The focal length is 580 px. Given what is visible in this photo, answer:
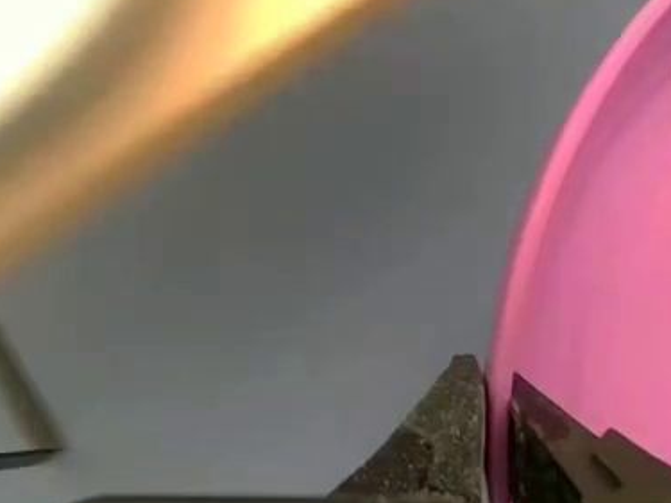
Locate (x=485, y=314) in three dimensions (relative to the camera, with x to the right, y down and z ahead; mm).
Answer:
(70, 29, 260)

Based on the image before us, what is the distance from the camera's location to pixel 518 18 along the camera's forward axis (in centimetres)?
30.0

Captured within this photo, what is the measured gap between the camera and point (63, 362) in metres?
0.291

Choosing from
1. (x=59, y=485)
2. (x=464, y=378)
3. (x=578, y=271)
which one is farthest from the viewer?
(x=59, y=485)

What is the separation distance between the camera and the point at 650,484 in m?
0.056

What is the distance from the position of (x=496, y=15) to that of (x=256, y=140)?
14.2 cm

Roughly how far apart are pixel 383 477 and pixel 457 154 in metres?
0.242

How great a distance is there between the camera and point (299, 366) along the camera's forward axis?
27.2 centimetres

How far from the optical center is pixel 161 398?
28.0 cm

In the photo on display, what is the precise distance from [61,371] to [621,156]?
26.7cm

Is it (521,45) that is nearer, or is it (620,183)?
(620,183)

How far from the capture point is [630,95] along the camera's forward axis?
11.2 centimetres

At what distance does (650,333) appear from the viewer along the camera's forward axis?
11.9 centimetres

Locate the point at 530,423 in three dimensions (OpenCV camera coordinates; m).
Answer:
(0.026, 0.023, 0.074)

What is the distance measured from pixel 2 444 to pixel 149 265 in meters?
0.103

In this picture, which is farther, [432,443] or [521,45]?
[521,45]

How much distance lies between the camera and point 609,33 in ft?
0.939

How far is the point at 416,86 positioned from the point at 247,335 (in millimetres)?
151

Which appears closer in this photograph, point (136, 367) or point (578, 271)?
point (578, 271)

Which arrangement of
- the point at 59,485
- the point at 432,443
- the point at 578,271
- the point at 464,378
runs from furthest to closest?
1. the point at 59,485
2. the point at 578,271
3. the point at 464,378
4. the point at 432,443

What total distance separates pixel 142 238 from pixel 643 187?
245 millimetres

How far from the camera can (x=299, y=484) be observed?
25.7cm

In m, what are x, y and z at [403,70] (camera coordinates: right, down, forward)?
(0.036, -0.094, 0.305)
